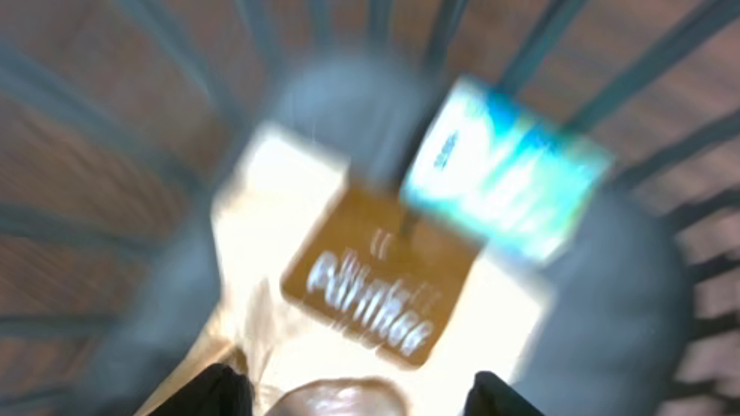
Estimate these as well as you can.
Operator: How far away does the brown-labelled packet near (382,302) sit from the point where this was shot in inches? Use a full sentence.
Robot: The brown-labelled packet near (382,302) lies at roughly 8.5 in from the camera.
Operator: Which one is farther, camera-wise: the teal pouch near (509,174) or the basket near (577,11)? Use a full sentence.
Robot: Checking the teal pouch near (509,174) against the basket near (577,11), the farther from the camera turns out to be the teal pouch.
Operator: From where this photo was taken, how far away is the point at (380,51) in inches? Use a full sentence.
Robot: From the viewpoint of this photo, the point at (380,51) is 9.5 in away.
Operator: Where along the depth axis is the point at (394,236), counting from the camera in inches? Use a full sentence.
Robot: Relative to the camera, the point at (394,236) sits at a depth of 8.7 in.
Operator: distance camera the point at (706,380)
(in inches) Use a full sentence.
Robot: From the viewpoint of this photo, the point at (706,380) is 8.0 in away.
